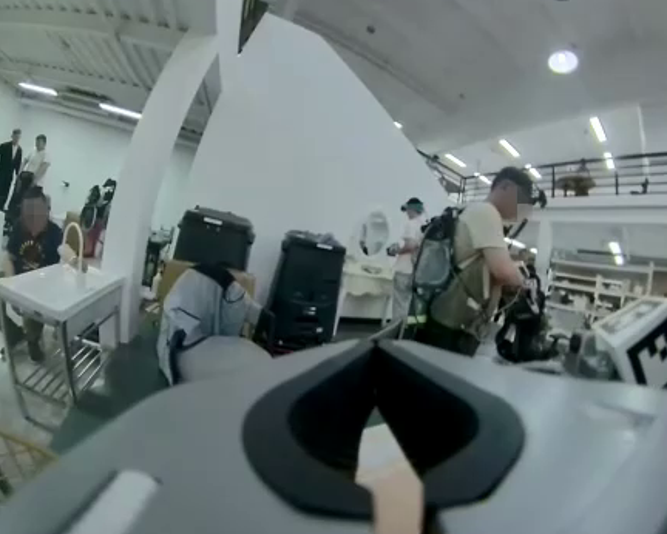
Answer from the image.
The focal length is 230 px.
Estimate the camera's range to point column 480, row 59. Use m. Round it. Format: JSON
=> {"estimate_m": 3.4}
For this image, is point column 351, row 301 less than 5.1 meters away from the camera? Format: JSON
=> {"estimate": true}
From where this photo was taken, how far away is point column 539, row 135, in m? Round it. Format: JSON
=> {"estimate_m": 4.8}
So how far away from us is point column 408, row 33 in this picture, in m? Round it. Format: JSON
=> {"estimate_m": 3.4}
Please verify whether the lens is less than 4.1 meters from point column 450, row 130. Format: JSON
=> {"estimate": false}
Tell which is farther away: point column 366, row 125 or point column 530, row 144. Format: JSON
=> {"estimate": "point column 530, row 144"}
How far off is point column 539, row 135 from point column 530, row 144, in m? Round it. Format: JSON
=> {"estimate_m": 0.6}
